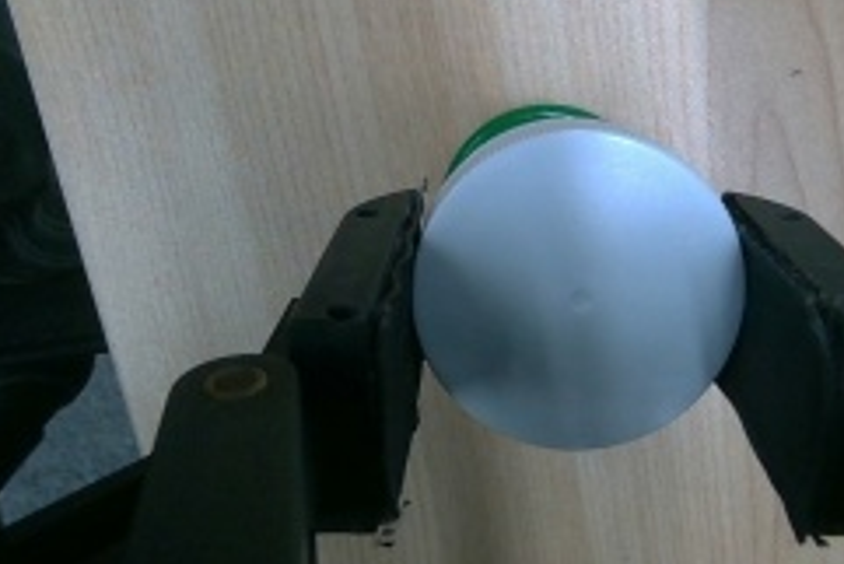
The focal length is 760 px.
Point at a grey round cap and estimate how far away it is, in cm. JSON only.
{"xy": [576, 306], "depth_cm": 8.4}
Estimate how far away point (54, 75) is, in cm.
14.2
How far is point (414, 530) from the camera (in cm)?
15.7
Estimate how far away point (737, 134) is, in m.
0.143
